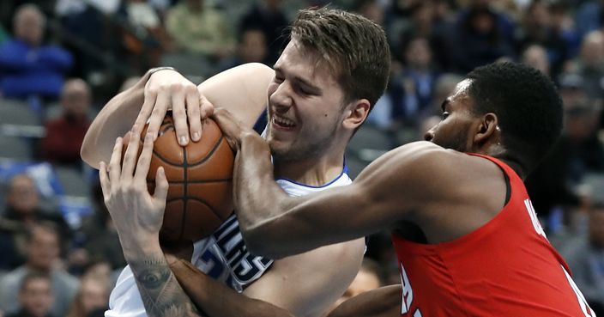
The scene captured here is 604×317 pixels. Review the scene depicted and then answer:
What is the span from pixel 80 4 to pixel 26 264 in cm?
400

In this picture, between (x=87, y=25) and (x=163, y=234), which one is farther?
(x=87, y=25)

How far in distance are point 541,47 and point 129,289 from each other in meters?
9.94

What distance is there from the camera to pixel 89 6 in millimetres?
11266

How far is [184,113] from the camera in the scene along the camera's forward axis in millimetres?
3643

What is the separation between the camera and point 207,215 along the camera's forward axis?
362 centimetres

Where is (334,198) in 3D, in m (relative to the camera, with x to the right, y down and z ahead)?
(0.10, 0.12, 3.38)

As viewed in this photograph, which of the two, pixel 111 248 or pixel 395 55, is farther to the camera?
pixel 395 55

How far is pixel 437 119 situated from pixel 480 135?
6.68 m

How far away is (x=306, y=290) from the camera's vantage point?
3.77m

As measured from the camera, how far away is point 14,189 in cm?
841

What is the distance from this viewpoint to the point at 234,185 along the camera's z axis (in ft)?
11.7

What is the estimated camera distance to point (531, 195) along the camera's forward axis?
9.44m

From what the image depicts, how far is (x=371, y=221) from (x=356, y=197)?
3.4 inches

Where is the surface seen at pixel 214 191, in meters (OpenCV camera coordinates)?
(-0.29, 0.11, 3.60)

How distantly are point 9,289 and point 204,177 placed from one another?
4.67 metres

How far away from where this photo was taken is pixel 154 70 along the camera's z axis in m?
4.02

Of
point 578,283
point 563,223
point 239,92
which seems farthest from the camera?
point 563,223

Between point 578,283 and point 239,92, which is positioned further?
point 578,283

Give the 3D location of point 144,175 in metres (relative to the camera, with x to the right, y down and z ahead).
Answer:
(-0.51, 0.06, 3.52)

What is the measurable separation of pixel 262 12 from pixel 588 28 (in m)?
4.73

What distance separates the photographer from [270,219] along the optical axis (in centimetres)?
342

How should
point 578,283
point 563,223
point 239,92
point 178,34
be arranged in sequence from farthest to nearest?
1. point 178,34
2. point 563,223
3. point 578,283
4. point 239,92
